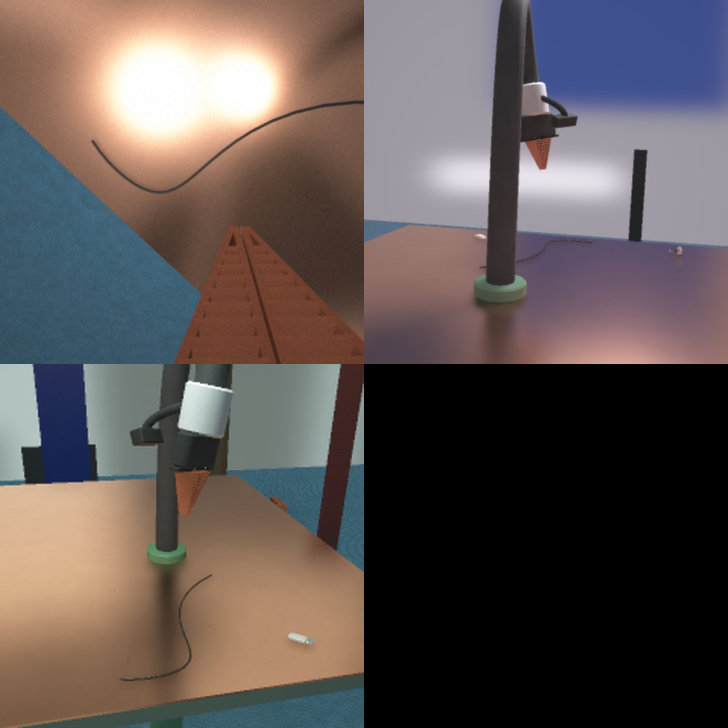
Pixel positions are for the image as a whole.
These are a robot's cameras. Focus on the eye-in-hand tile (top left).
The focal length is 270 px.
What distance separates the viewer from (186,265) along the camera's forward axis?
0.38m

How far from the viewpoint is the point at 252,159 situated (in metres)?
0.30

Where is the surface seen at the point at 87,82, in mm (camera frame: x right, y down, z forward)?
(-107, -113, 312)

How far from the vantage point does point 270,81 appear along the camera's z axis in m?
0.27

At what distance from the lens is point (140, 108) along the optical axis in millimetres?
308

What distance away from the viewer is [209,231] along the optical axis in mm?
346

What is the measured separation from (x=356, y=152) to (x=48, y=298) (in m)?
2.18

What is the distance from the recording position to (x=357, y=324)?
34.7 centimetres

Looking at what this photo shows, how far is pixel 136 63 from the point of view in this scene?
0.954ft

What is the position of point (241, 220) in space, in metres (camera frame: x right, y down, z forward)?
(0.075, 0.049, 0.330)

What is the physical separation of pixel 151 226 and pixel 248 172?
0.15m

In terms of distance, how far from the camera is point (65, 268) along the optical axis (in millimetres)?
1792

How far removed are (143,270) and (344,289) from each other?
145.4cm

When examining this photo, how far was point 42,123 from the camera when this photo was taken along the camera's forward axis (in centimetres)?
34.5

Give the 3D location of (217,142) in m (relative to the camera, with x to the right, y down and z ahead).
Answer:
(0.041, -0.046, 0.301)
